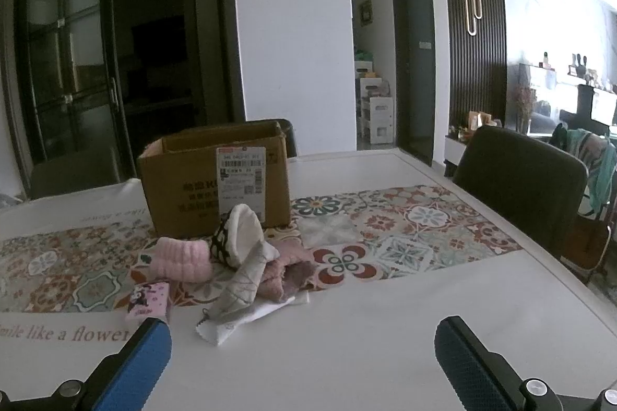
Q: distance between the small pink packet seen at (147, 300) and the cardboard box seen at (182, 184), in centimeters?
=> 20.3 centimeters
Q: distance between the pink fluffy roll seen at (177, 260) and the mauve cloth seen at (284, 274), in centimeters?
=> 13.5 centimeters
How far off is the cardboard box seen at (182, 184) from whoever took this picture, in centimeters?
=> 47.7 centimeters
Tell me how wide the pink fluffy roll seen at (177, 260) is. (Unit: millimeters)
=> 51 millimeters
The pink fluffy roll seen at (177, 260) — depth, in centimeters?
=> 37.8 centimeters
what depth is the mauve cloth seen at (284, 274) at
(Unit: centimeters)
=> 37.7 centimeters
